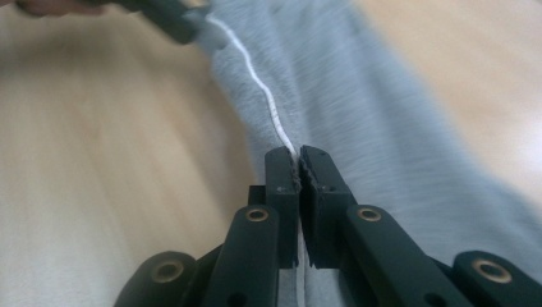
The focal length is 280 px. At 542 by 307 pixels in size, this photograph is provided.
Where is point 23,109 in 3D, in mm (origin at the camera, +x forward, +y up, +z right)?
(228, 36, -204)

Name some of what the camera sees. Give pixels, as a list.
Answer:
- white drawstring (258, 79)
- grey garment (357, 109)

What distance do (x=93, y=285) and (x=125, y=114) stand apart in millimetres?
128

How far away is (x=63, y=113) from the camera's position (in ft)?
0.745

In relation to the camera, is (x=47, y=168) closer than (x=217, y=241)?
No

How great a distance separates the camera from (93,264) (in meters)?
0.174

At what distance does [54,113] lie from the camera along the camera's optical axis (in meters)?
0.227

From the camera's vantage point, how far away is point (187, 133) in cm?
22.0

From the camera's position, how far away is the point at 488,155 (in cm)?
21.8

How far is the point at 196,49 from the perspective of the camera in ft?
0.867

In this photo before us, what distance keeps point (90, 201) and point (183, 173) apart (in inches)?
2.59

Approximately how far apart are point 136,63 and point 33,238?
0.525 feet

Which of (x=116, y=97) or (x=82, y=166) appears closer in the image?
(x=82, y=166)

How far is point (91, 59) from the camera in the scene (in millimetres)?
256

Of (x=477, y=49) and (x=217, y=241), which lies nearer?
(x=217, y=241)

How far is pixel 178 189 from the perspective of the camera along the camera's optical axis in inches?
7.83

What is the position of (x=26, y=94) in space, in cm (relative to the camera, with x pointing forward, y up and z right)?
(23.5, 5.0, -20.9)

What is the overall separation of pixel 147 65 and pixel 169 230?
15.5cm
